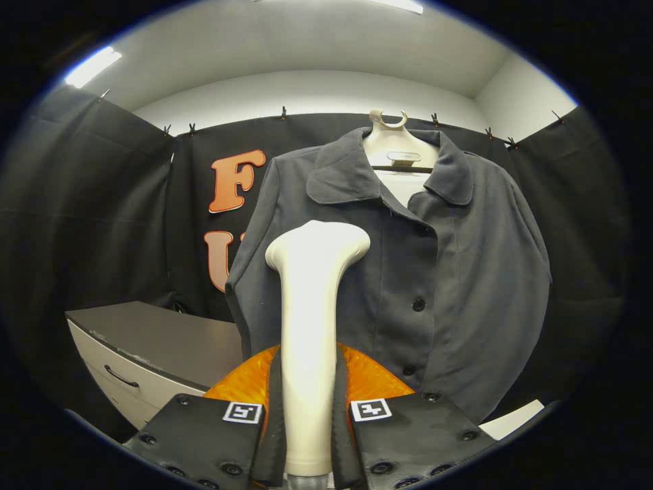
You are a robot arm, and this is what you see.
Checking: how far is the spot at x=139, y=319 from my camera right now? About 407 millimeters
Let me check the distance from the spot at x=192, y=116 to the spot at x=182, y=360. About 1984 millimeters
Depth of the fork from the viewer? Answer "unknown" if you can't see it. unknown
